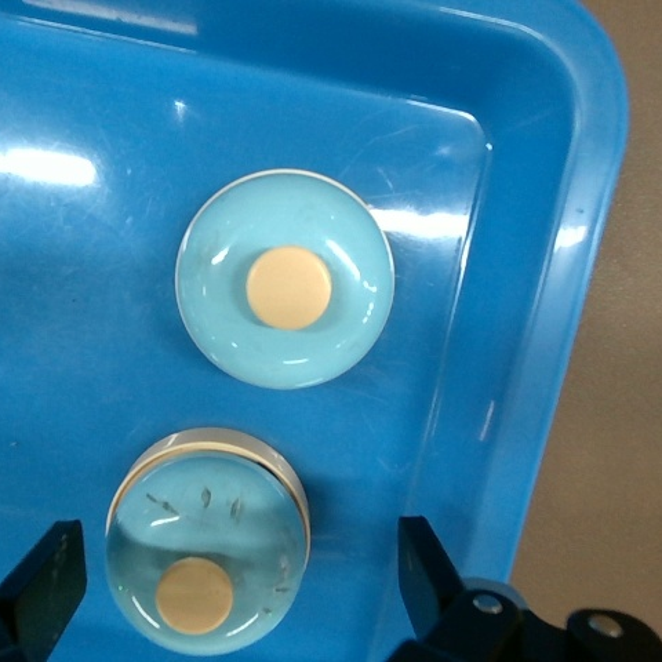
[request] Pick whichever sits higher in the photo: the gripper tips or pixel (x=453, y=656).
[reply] The gripper tips.
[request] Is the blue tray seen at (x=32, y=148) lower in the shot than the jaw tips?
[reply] Nope.
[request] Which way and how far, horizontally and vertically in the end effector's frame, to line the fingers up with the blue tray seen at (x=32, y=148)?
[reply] Left 64 mm; up 116 mm.
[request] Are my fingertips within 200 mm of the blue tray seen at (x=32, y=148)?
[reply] Yep.
